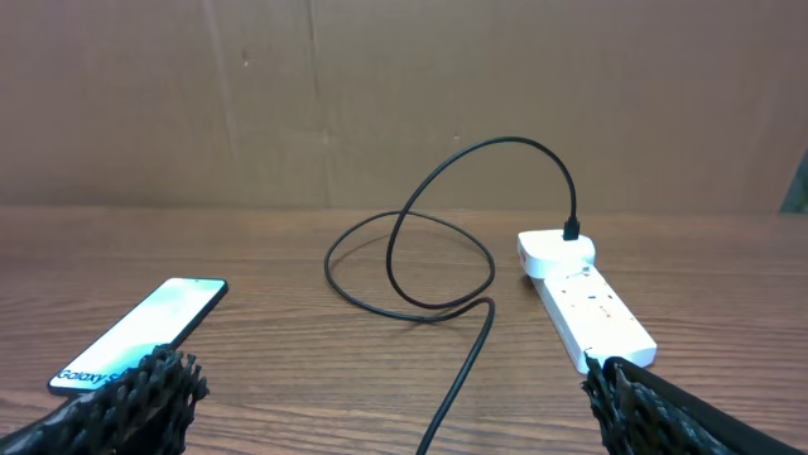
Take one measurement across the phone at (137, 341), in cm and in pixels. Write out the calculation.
Physical span ≈ 15.5 cm
Edge pixels: (79, 392), (212, 278)
Span in the image = √((212 - 79)² + (392 - 278)²) = 175 px
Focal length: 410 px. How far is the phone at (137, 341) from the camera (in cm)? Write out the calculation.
Distance = focal length · physical span / span in the image = 410 · 15.5 / 175 = 36.3 cm
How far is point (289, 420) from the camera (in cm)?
29.6
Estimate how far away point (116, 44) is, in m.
0.57
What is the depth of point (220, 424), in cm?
29.5
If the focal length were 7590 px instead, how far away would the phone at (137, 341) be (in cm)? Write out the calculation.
Distance = focal length · physical span / span in the image = 7590 · 15.5 / 175 = 672.3 cm
